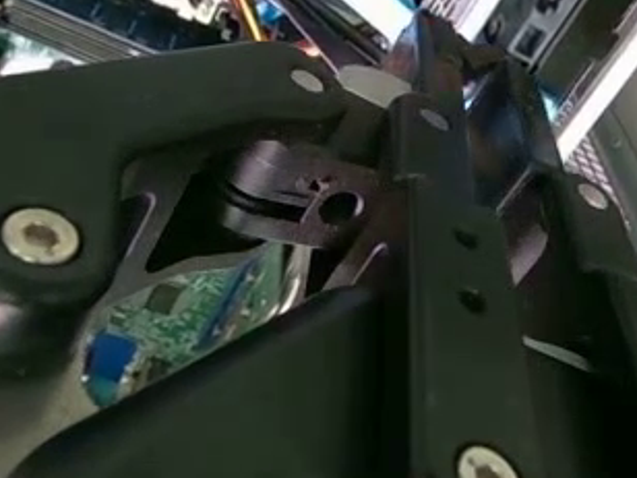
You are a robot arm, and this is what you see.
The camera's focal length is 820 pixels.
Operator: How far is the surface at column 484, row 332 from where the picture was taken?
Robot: 8.0 centimeters
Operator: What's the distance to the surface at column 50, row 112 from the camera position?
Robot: 8.5 centimeters
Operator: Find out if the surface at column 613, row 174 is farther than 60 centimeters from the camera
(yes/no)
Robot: no
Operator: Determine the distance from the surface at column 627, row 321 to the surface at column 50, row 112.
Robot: 6.6 centimeters
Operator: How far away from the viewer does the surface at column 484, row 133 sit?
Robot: 13.8 centimeters
